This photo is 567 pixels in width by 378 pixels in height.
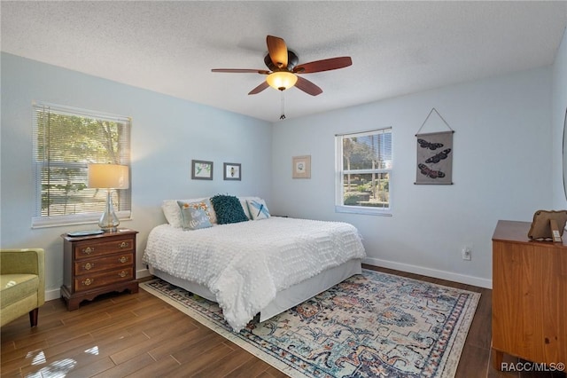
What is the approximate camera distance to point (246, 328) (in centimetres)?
228

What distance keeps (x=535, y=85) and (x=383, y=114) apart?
1633mm

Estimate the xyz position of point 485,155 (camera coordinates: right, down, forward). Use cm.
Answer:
(237, -39, 317)

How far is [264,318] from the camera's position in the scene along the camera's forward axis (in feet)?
7.66

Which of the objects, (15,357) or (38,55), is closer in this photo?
(15,357)

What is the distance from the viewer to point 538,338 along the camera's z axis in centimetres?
161

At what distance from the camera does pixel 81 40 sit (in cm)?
236

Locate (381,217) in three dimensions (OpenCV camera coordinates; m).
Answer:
(1.44, 0.42, 3.99)

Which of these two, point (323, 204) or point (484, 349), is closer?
point (484, 349)

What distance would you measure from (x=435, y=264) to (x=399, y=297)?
1.00m

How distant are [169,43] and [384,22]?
1815mm

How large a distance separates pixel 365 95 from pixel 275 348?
10.7ft

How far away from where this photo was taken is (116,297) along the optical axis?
2.92 metres

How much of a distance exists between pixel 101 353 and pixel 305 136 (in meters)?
4.00

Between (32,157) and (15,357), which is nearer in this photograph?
(15,357)

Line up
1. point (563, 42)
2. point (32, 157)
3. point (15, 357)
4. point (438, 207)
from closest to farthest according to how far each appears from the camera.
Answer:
point (15, 357)
point (563, 42)
point (32, 157)
point (438, 207)

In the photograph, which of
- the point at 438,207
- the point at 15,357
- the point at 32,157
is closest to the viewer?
the point at 15,357

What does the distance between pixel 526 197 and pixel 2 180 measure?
5.36m

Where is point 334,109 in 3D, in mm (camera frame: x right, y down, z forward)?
(836, -1301, 4441)

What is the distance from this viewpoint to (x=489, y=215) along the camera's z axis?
3.16 metres

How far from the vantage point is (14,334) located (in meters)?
2.18

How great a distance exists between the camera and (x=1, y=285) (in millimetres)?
2014

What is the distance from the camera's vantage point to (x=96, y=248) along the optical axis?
2.78 metres
